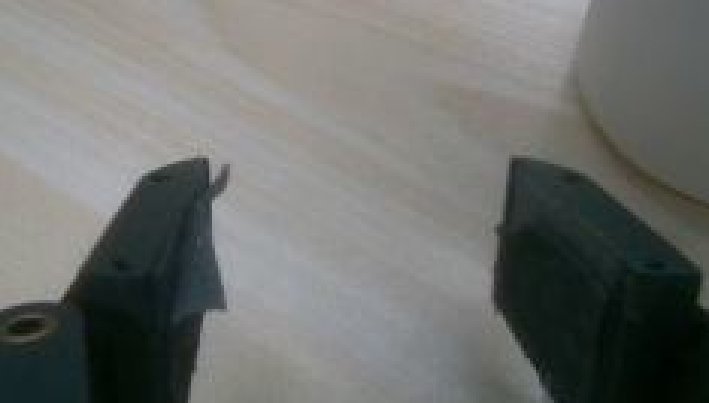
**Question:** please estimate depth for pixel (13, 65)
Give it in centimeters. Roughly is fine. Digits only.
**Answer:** 17

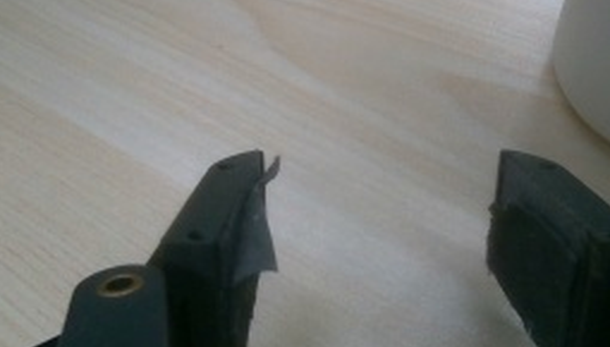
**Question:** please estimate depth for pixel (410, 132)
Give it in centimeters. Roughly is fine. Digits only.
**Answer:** 14

